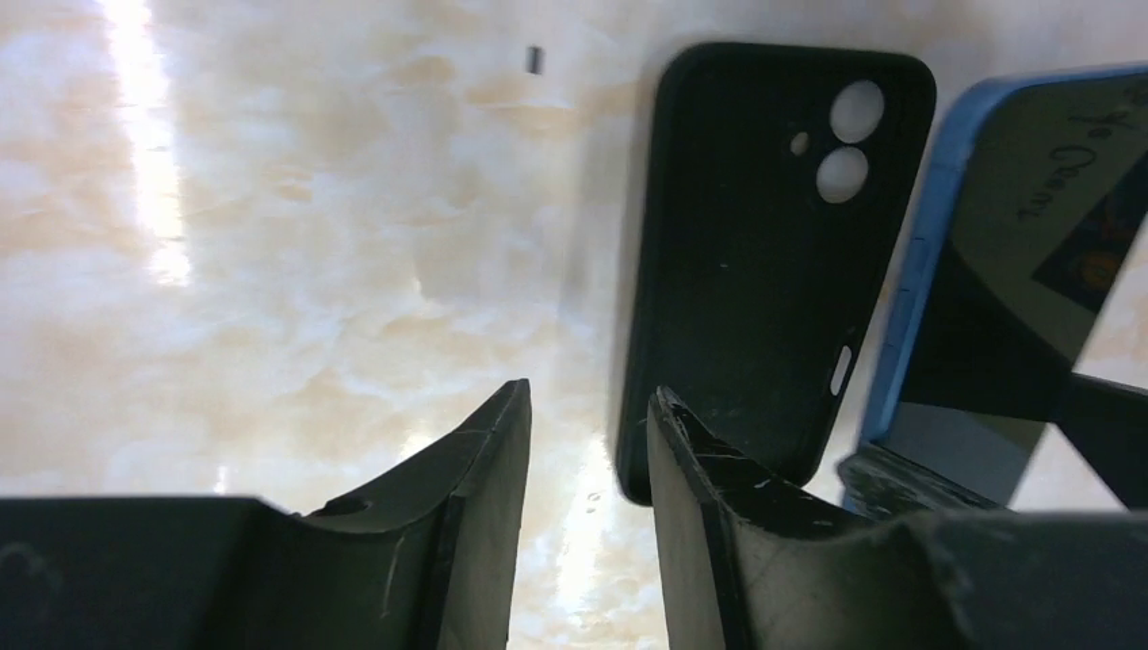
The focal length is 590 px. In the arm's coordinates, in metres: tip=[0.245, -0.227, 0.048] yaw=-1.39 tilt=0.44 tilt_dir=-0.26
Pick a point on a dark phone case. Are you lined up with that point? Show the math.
Dark phone case: at (762, 263)
Spot straight below the gripper: (559, 333)
Error right in the image ≈ 0.063 m
Error up in the image ≈ 0.021 m
Image right, in the arm's axes = (cos(yaw), sin(yaw)) = (cos(-1.39), sin(-1.39)) = (0.180, -0.984)
Image up, in the arm's axes = (-sin(yaw), cos(yaw)) = (0.984, 0.180)
Move = error right × image right + error up × image up = 0.063 × (0.180, -0.984) + 0.021 × (0.984, 0.180) = (0.032, -0.058) m
Goal = tip + move = (0.245, -0.227) + (0.032, -0.058) = (0.277, -0.285) m
Length of the move = √(0.032² + (-0.058)²) = 0.066 m
Lined up (within 0.02 m)? 0.066 ≥ 0.02, so no
